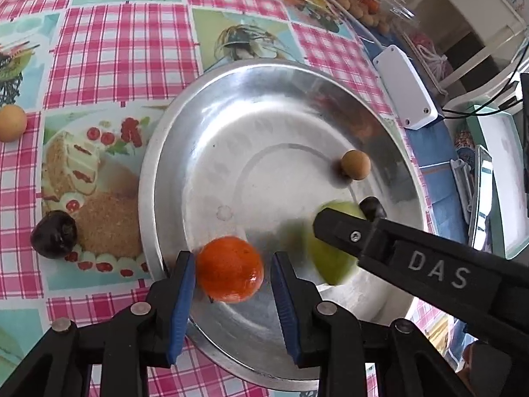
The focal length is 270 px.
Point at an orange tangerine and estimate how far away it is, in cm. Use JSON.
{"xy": [230, 269], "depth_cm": 11.4}
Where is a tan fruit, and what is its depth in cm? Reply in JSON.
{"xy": [9, 123], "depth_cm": 12.0}
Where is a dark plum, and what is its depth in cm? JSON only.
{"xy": [53, 234], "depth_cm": 11.3}
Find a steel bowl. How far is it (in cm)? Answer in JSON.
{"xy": [275, 101], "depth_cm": 20.6}
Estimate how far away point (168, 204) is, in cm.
14.4
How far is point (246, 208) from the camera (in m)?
0.18
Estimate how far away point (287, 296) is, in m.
0.09
